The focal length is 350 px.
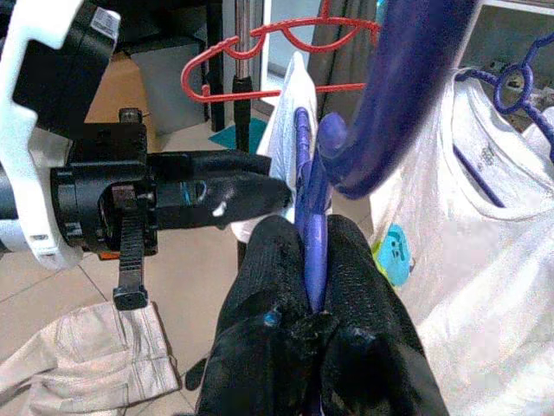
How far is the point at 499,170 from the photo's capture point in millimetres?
342

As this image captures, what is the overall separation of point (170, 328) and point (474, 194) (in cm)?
88.5

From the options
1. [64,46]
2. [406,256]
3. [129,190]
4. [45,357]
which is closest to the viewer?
[64,46]

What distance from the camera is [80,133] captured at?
128mm

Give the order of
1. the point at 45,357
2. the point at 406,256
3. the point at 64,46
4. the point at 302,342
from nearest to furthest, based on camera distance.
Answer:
the point at 302,342, the point at 64,46, the point at 406,256, the point at 45,357

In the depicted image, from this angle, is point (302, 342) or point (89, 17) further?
point (89, 17)

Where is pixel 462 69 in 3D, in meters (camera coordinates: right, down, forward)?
(0.207, -0.150, 0.387)

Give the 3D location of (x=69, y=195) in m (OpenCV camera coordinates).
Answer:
(-0.081, -0.004, 0.137)

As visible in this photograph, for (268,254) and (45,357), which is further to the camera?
(45,357)

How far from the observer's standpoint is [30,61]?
10.6 centimetres

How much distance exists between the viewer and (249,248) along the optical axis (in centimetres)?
7.9

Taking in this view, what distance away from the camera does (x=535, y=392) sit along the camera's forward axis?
30.4cm

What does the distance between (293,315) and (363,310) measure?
0.041ft

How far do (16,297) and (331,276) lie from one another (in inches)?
50.59

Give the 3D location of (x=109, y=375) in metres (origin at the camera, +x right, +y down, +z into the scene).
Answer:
(-0.408, 0.417, 0.858)

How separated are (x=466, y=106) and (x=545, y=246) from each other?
0.570 ft

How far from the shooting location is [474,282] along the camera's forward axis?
0.353m

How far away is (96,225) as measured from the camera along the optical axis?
0.143 meters

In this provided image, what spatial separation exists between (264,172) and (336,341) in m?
0.133

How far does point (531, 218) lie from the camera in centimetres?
30.2

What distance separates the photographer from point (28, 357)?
2.897 ft

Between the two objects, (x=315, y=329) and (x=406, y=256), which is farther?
(x=406, y=256)

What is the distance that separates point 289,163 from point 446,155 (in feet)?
1.004
